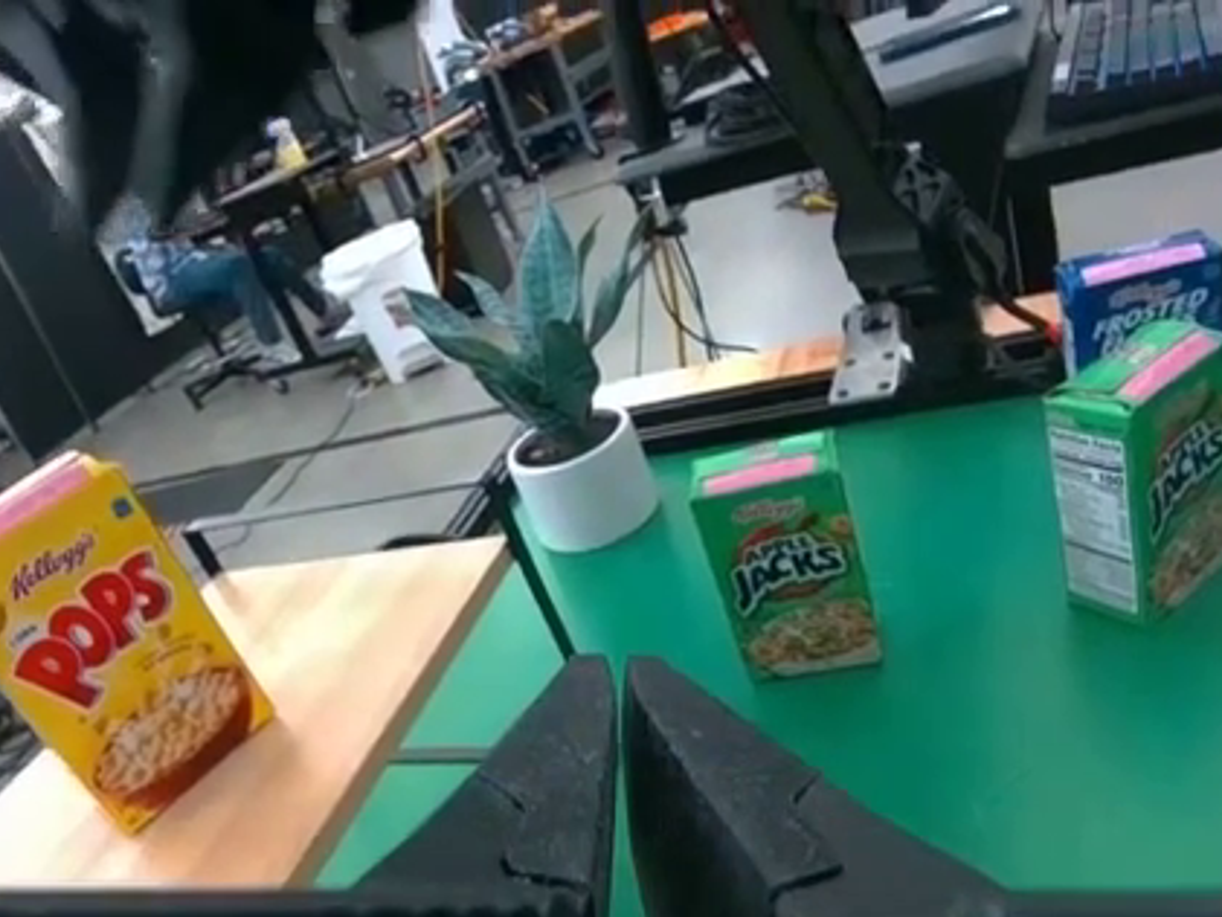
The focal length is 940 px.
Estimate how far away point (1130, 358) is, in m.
0.415
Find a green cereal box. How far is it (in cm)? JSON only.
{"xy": [1145, 410], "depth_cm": 39.6}
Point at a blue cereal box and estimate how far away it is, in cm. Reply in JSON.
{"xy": [1139, 285], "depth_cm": 49.6}
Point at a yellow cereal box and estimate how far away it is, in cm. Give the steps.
Pixel: (53, 578)
Endpoints: (14, 701), (182, 568)
Span in the image = √((182 − 14)² + (701 − 568)²) = 214 px
Physical span ≈ 6.9 cm
Distance from the camera = focal length × physical span ÷ span in the image = 940 × 6.9 ÷ 214 = 30.3 cm
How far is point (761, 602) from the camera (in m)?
0.486
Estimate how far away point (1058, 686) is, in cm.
43.9
